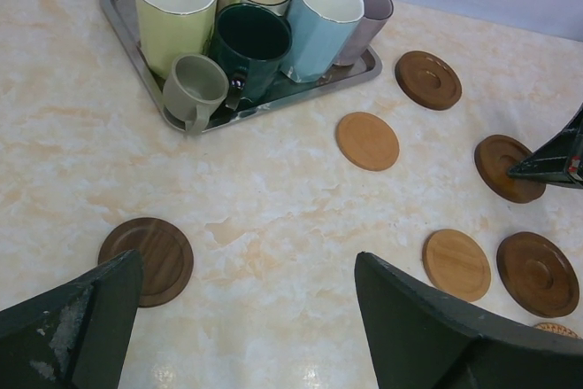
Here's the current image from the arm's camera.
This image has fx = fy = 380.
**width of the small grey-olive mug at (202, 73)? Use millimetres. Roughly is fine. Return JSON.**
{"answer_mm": 58}

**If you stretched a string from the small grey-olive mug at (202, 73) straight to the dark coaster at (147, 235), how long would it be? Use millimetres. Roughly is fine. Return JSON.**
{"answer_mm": 193}

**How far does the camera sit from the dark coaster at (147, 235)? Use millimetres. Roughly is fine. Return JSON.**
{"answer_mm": 381}

